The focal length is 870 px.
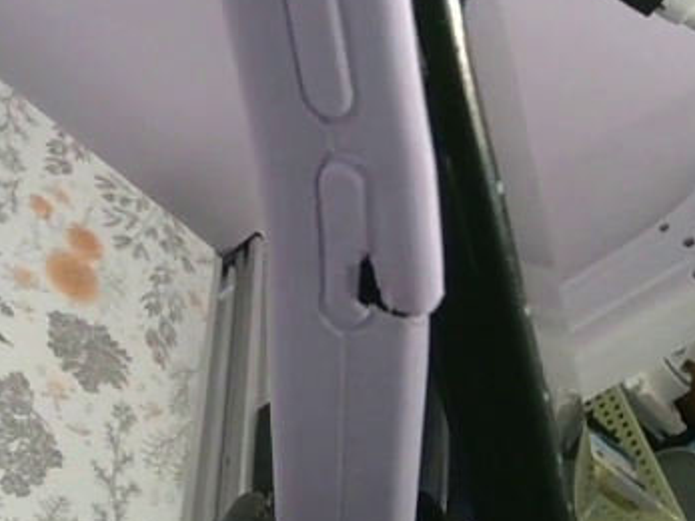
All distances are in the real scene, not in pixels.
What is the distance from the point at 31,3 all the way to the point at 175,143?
0.16 m

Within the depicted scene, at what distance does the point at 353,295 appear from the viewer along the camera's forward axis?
63 millimetres

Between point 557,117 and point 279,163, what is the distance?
0.73m

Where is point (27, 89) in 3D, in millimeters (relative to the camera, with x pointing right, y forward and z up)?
(-255, 675, 136)

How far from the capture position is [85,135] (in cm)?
71.6

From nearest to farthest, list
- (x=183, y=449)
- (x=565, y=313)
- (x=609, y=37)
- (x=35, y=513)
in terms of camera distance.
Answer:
1. (x=35, y=513)
2. (x=565, y=313)
3. (x=183, y=449)
4. (x=609, y=37)

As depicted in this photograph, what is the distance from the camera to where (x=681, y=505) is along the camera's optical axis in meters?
1.05

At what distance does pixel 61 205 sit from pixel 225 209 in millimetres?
201

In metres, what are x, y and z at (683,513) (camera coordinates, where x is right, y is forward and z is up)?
(0.398, 1.047, -0.299)

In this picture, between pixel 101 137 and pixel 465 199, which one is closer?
pixel 465 199

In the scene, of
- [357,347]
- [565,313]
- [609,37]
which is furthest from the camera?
[609,37]

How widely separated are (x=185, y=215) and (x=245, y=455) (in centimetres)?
26.7

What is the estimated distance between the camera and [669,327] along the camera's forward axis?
45.0 cm

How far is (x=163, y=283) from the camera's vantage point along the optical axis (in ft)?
2.10

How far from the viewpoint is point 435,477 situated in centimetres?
8.5

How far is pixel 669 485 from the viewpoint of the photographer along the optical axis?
3.498ft

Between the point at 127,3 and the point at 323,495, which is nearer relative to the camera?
the point at 323,495

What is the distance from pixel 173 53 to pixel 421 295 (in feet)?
2.21

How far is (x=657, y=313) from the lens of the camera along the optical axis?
1.472 ft

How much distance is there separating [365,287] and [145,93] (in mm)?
686

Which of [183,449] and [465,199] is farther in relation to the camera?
[183,449]

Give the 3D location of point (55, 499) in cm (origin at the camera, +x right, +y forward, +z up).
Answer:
(-14.9, 44.1, -12.1)

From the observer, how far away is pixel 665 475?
1071 millimetres
